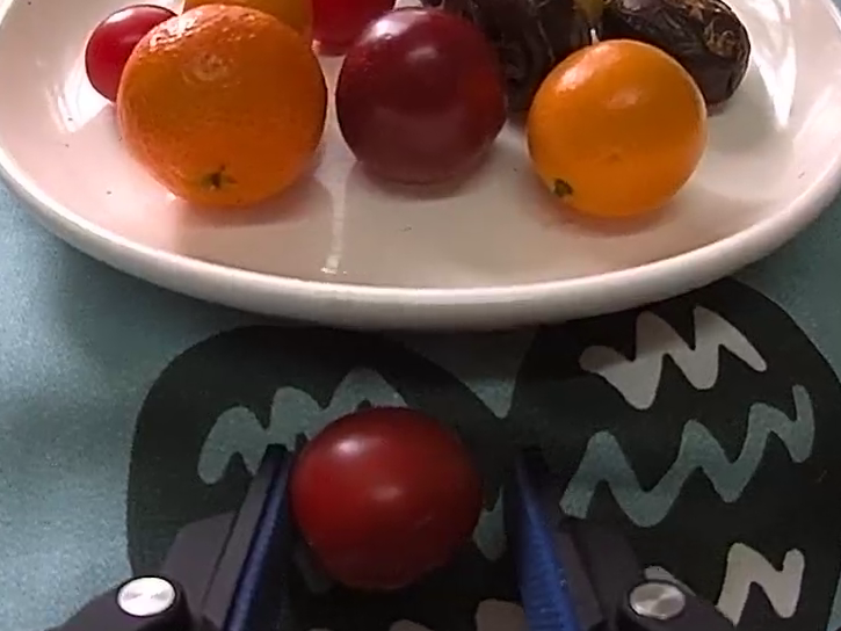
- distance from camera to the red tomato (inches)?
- 4.0 inches.
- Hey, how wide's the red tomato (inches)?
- 1.2 inches.
